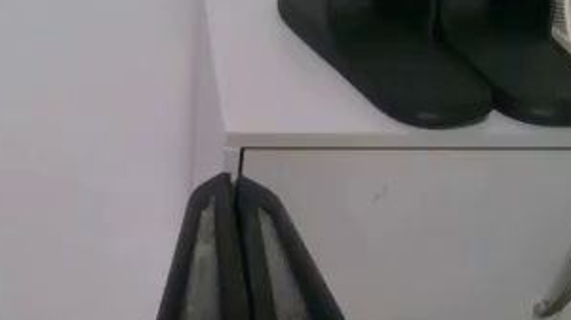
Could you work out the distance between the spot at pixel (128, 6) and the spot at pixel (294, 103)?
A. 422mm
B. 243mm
B

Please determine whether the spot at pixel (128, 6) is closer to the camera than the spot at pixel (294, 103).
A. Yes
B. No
B

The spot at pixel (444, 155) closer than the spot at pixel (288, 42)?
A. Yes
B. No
A

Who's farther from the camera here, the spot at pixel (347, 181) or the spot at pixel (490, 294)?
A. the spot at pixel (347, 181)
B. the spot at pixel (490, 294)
B

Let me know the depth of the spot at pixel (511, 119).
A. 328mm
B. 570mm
A

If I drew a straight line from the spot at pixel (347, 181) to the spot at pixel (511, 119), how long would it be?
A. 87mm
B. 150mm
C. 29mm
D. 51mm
A

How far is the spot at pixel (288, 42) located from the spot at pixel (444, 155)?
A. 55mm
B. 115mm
B

